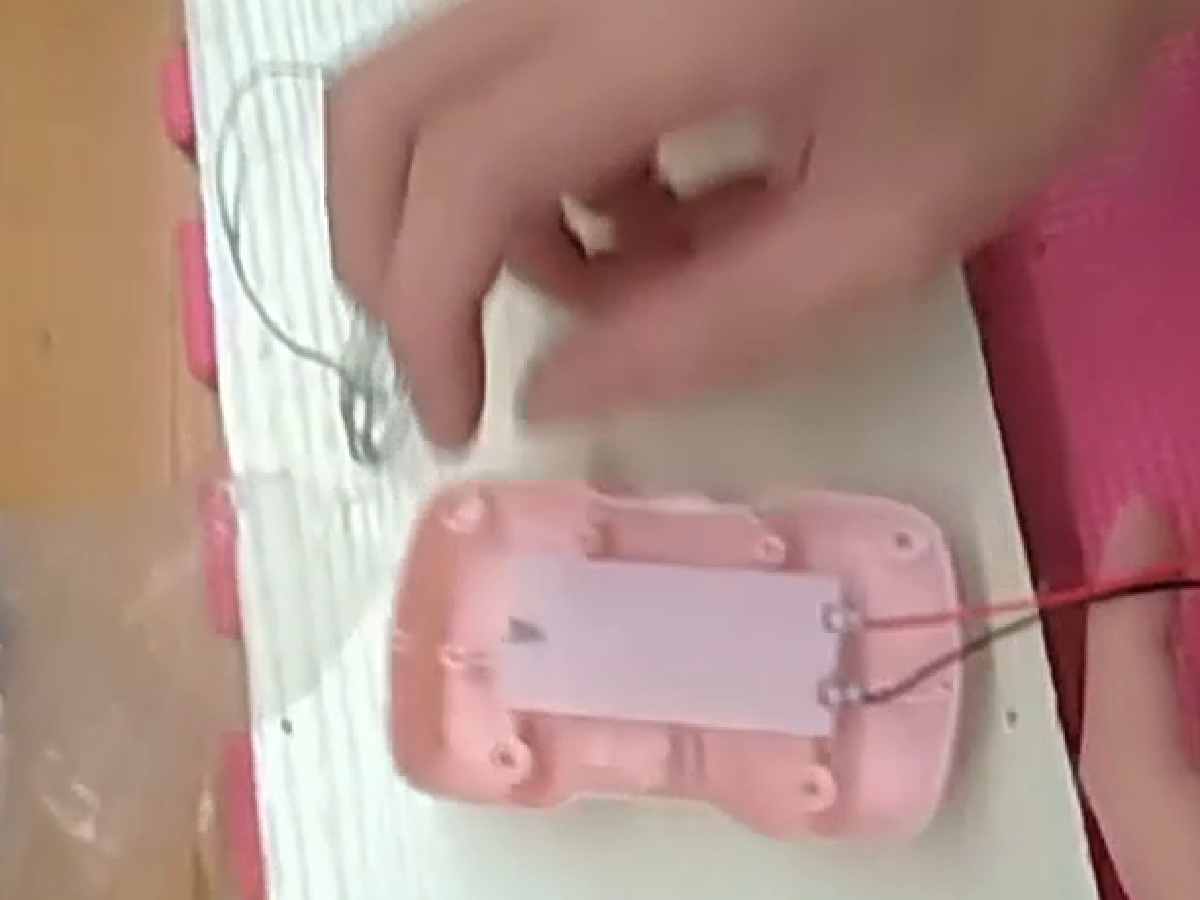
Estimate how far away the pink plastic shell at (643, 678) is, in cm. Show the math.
Edge pixels: (389, 646), (966, 675)
Actual size ≈ 9.5 cm
Apparent size = √((966 - 389)² + (675 - 646)²) = 578 px
Focal length ≈ 1510 px
Distance from the camera = focal length × actual size / apparent size = 1510 × 9.5 / 578 = 24.8 cm
